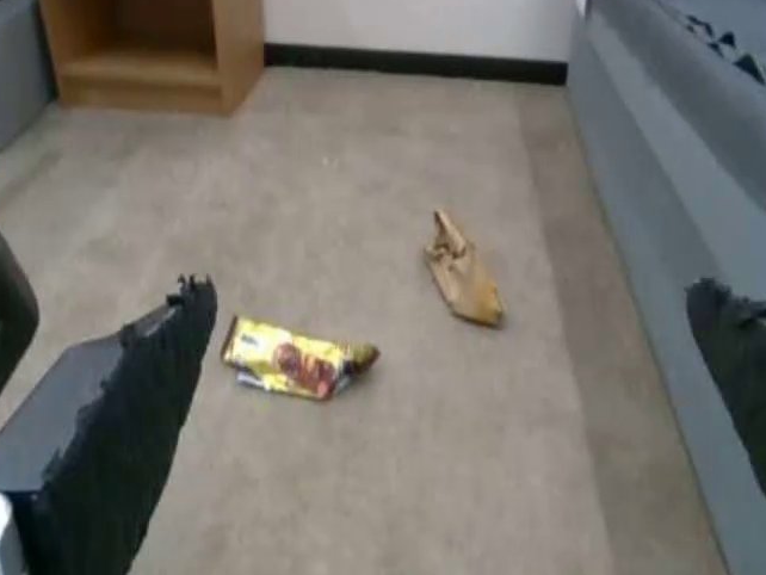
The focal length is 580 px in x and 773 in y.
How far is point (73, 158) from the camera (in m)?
1.160
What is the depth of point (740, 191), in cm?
55.0
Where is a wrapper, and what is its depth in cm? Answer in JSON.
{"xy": [298, 360], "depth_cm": 74.5}
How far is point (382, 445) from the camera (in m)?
0.672
